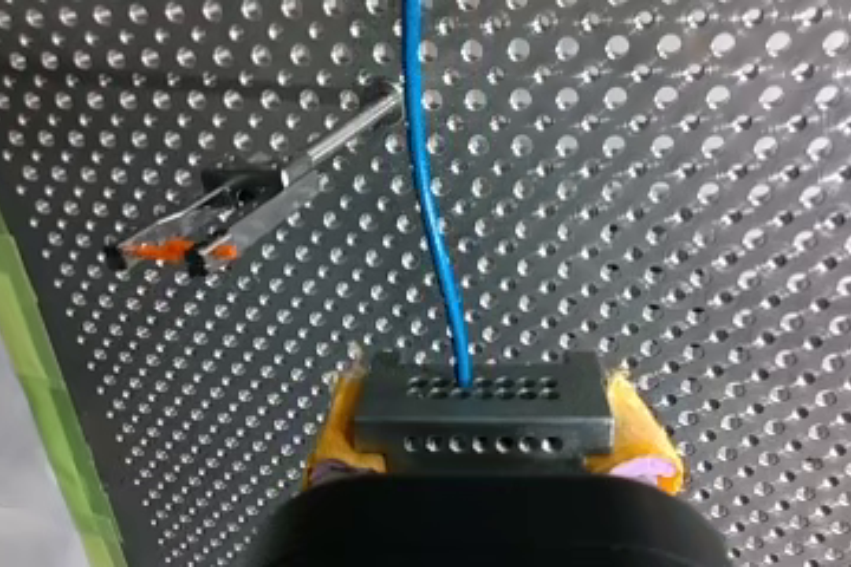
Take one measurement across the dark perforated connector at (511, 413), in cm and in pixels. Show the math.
Physical size ≈ 4.1 cm
Edges: (353, 413), (608, 413)
Apparent size = 608 - 353 = 255 px
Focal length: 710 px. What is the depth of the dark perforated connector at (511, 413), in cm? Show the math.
Distance from the camera = focal length · physical size / apparent size = 710 · 4.1 / 255 = 11.4 cm
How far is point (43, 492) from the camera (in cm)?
55.9
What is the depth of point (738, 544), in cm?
39.4
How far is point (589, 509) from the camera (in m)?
0.08
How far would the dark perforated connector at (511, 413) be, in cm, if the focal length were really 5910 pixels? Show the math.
Distance from the camera = focal length · physical size / apparent size = 5910 · 4.1 / 255 = 95.0 cm
